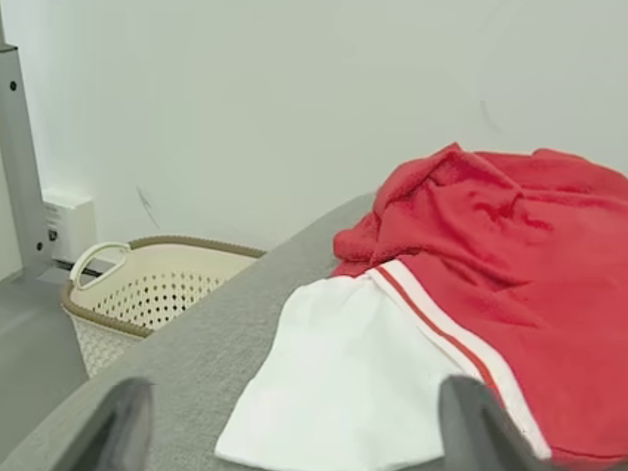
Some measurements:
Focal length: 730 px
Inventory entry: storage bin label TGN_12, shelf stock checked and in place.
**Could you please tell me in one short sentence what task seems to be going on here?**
The gripper seems to be handling or folding laundry on a covered surface.

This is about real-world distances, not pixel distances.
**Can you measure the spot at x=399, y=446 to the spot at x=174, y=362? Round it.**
Approximately 0.13 metres.

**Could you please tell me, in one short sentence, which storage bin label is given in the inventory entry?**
The storage bin label is TGN_12.

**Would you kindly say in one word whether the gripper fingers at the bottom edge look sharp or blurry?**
Blurry

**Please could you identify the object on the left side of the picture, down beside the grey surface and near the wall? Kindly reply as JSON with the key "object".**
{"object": "laundry basket"}

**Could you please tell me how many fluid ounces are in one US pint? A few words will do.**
16 US fluid ounces

